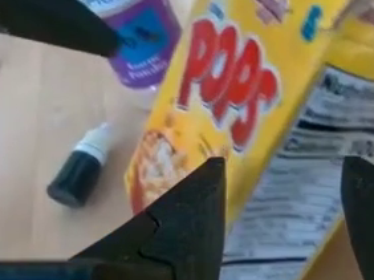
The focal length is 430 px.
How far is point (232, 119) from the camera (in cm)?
11.9
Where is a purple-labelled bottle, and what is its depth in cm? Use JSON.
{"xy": [129, 23], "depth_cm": 21.4}
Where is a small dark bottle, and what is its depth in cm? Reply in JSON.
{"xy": [77, 175], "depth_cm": 21.6}
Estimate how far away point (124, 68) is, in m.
0.233
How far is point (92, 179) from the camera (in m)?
0.221
